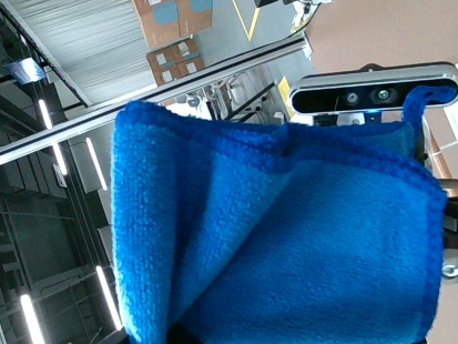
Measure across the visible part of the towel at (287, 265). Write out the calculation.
True span ≈ 10.5 cm
Opposite edges: (116, 274), (442, 258)
Span in pixels = √((442 − 116)² + (274 − 258)²) = 326 px
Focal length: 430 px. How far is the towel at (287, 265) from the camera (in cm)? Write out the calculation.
Depth = focal length × true span / span in pixels = 430 × 10.5 / 326 = 13.8 cm
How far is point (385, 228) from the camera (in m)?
0.142
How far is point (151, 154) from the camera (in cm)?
12.5
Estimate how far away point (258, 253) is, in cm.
14.4
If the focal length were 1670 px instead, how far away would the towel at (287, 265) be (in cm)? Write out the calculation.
Depth = focal length × true span / span in pixels = 1670 × 10.5 / 326 = 53.8 cm
